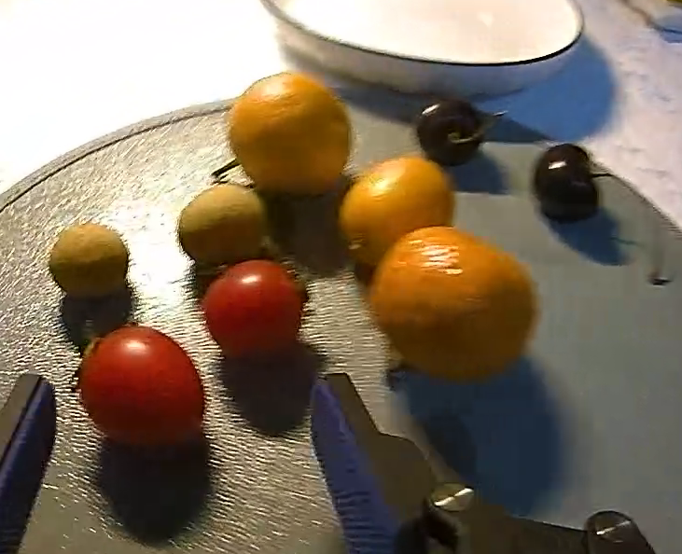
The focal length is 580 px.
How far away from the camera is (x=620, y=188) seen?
223mm

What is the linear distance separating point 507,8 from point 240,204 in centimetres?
23.6

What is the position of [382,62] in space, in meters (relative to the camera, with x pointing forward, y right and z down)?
(0.228, 0.020, -0.088)

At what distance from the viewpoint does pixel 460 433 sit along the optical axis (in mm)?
153

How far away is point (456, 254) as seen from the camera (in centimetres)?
14.1

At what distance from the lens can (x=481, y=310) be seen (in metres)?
0.135

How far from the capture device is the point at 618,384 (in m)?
0.165

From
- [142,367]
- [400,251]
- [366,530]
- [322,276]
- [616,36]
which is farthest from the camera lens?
[616,36]

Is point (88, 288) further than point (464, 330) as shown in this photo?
Yes

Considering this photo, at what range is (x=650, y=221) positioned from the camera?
21.2 centimetres

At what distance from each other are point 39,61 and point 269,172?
0.181 meters

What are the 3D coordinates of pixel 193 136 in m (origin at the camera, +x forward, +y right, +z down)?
(0.227, -0.060, -0.058)

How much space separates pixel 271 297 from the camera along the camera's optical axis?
0.148 meters

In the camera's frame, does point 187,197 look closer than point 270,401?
No

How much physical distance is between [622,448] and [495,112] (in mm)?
158

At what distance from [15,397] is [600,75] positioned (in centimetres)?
31.5

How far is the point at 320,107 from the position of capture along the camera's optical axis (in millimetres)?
180

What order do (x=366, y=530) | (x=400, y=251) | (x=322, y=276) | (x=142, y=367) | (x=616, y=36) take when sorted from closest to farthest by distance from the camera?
1. (x=366, y=530)
2. (x=142, y=367)
3. (x=400, y=251)
4. (x=322, y=276)
5. (x=616, y=36)

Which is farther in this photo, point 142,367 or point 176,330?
point 176,330

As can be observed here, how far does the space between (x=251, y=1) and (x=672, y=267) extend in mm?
273

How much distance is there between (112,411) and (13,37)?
27.5 cm

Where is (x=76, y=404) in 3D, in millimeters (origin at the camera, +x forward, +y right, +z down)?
(147, -73, 37)

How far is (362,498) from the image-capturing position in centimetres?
9.0
